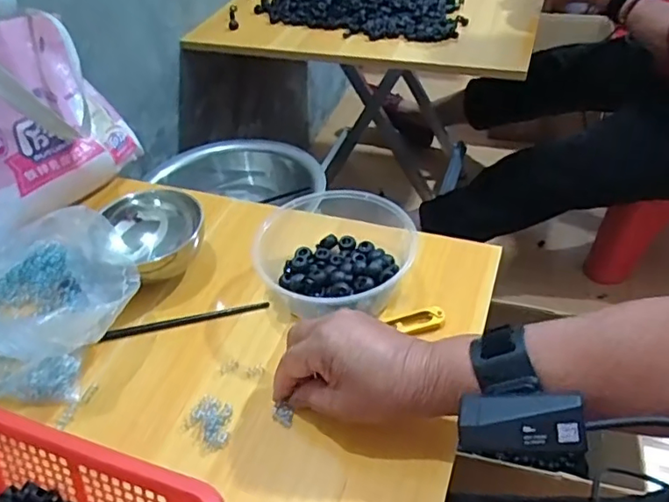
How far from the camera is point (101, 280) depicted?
49.8 centimetres

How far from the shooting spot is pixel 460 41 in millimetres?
927

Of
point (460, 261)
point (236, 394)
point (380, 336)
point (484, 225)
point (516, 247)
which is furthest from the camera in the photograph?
point (516, 247)

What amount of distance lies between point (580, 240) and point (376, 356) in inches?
40.63

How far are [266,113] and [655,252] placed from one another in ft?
2.84

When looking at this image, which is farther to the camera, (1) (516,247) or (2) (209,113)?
(1) (516,247)

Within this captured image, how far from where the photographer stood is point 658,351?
0.32 m

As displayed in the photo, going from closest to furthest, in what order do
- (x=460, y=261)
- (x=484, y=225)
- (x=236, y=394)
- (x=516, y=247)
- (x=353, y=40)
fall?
(x=236, y=394)
(x=460, y=261)
(x=353, y=40)
(x=484, y=225)
(x=516, y=247)

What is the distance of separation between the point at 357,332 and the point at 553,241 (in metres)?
1.00

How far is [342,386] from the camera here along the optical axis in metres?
0.39

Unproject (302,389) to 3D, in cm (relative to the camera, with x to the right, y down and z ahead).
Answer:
(-2.4, 10.3, 42.7)

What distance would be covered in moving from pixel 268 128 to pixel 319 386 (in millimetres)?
1004

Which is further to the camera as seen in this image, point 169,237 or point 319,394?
point 169,237

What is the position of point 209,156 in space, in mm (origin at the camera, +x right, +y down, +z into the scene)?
(-192, -145, 878)

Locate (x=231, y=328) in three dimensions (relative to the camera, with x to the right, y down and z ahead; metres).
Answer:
(-0.092, 0.069, 0.507)

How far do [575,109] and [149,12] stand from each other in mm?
903

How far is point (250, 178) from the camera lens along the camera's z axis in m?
0.90

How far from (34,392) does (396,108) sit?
47.69 inches

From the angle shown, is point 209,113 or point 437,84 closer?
point 209,113

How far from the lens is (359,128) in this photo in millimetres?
1624

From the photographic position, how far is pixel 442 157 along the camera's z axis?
1.51 meters

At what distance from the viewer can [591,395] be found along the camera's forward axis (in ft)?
1.11

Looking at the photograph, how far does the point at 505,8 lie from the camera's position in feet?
3.29
